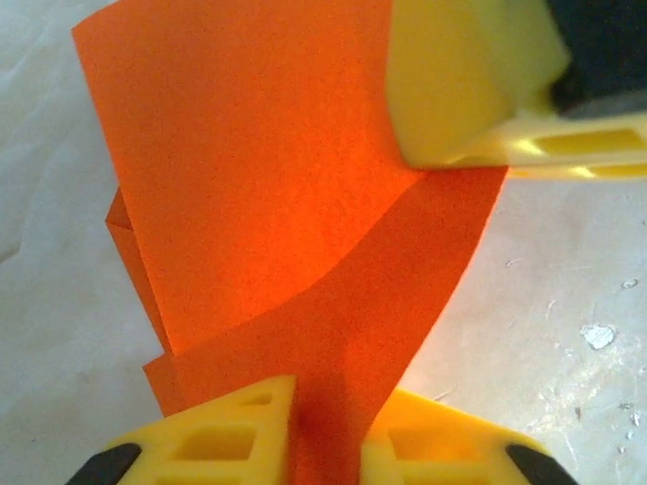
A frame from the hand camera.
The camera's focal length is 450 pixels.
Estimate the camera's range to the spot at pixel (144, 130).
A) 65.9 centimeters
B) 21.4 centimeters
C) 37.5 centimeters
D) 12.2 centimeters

D

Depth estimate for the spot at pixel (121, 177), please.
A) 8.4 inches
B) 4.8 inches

B

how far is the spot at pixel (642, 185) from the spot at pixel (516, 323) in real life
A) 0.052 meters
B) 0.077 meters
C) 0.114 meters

A

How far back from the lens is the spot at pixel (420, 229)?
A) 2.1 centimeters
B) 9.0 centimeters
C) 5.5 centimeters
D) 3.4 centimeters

B

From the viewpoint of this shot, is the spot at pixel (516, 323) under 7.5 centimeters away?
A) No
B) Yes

A

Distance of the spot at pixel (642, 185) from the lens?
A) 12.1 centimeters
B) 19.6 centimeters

A

